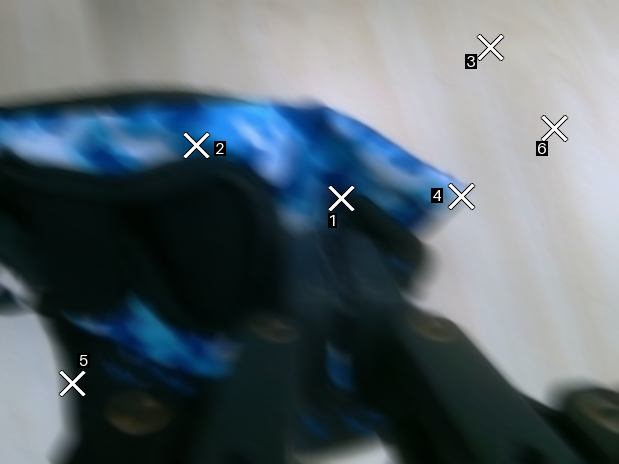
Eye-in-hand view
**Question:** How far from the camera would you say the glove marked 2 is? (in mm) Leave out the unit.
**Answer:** 71

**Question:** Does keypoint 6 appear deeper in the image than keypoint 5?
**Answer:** yes

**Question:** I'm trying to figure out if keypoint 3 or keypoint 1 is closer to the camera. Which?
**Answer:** keypoint 1

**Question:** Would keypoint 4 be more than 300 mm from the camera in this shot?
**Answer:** no

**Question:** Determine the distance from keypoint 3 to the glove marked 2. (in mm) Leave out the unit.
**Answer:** 156

